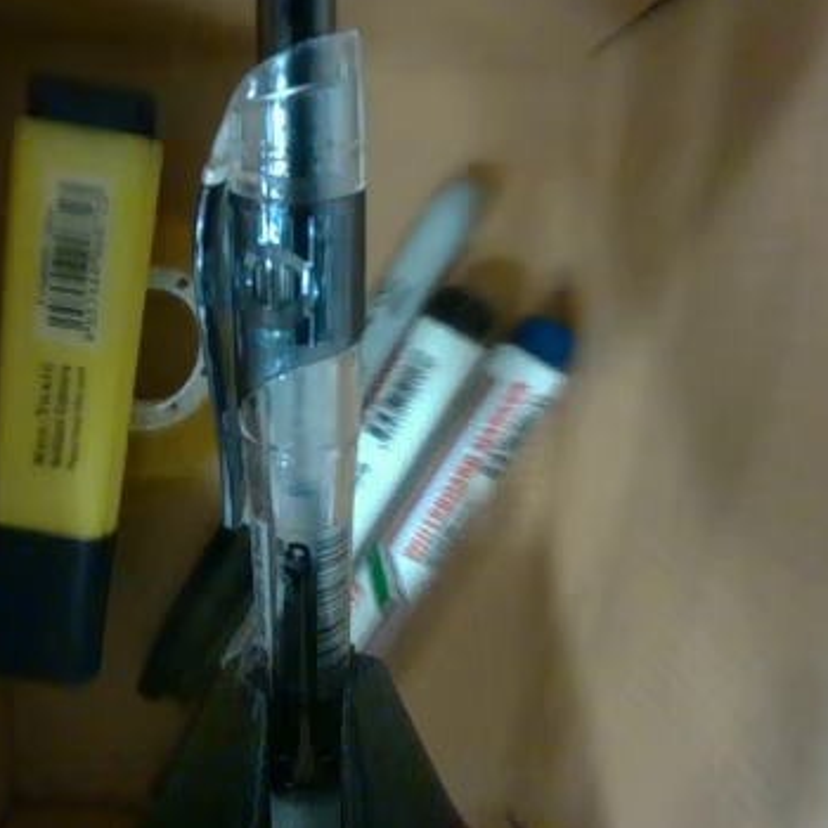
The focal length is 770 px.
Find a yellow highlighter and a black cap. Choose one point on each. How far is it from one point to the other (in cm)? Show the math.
Yellow highlighter: pixel (83, 138), depth ≈ 13.3 cm
Black cap: pixel (50, 568), depth ≈ 15.0 cm
Difference in the image plane ≈ 7.9 cm
Depth difference = 15.0 − 13.3 = 1.7 cm
Straight-line distance = √(difference in the image plane² + depth difference²) = √(7.9² + 1.7²) = 8.1 cm
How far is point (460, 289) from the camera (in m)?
0.17
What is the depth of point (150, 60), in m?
0.16
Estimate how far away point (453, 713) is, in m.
0.19
